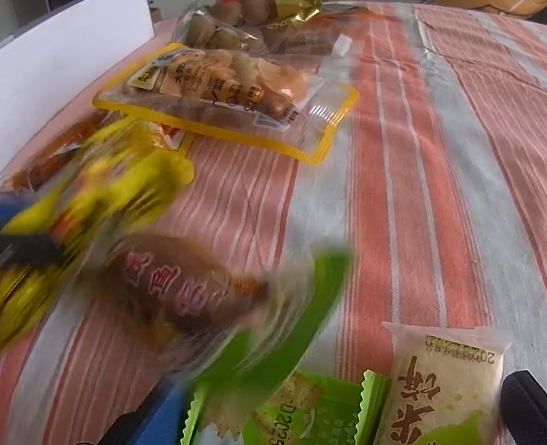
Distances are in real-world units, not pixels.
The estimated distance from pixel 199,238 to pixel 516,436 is 143 millimetres.
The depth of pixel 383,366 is 108 millimetres.
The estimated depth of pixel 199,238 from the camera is 163 millimetres.
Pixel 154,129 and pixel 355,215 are 120 millimetres apart.
